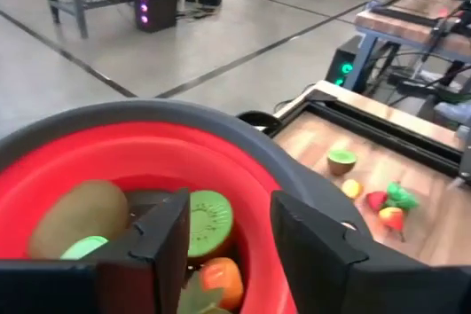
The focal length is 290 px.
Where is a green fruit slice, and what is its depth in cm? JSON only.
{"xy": [211, 208], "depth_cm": 19.8}
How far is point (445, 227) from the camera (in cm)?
44.5
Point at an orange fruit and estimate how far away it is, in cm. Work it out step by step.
Location: (221, 277)
Opposite edges: (204, 289), (241, 279)
Size in the image = √((241 − 204)² + (289 − 279)²) = 38 px
True size ≈ 2.3 cm
Depth = focal length × true size ÷ size in the image = 290 × 2.3 ÷ 38 = 17.6 cm
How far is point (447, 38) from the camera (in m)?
1.213
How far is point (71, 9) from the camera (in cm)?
307.7
